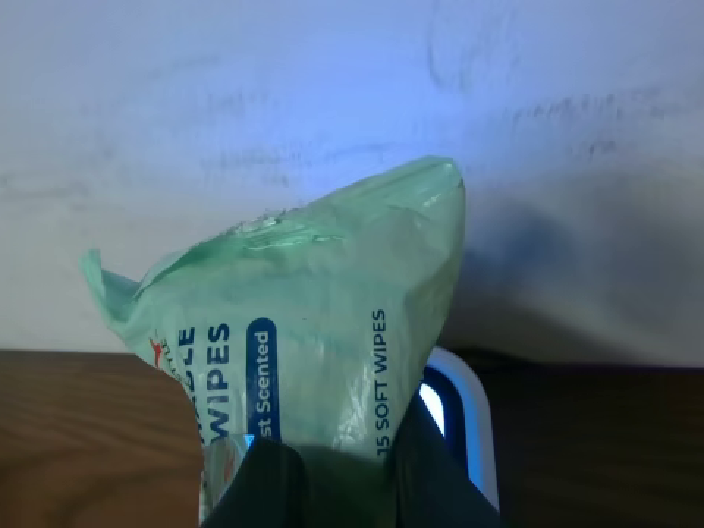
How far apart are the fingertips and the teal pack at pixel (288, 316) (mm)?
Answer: 31mm
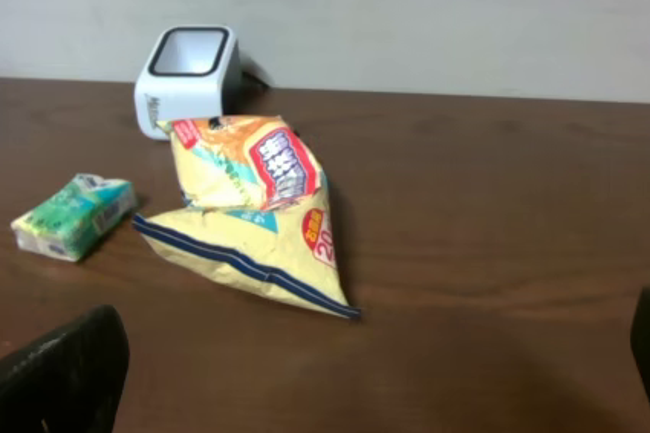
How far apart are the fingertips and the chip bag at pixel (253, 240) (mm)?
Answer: 195mm
